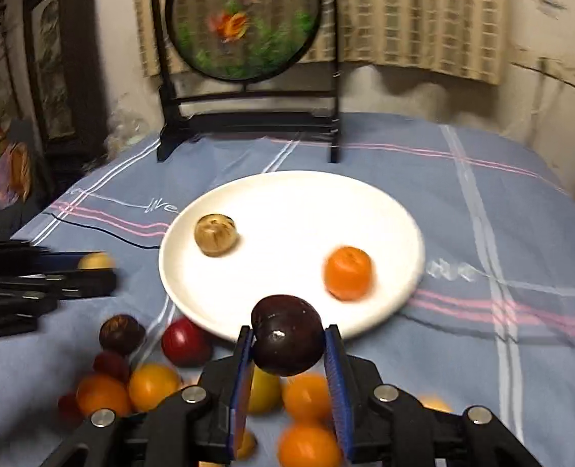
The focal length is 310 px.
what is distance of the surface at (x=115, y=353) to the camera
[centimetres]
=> Roughly 21.5 centimetres from the viewpoint.
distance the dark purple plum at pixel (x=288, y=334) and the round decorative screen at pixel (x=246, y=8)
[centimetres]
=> Just about 55.5 centimetres.
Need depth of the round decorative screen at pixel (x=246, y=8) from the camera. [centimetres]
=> That's 44.5 centimetres.
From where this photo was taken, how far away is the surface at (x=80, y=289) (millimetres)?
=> Roughly 151 millimetres from the viewpoint.
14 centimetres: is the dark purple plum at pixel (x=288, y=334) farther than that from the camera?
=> No
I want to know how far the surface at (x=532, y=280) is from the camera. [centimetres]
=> It's about 25.4 centimetres away.
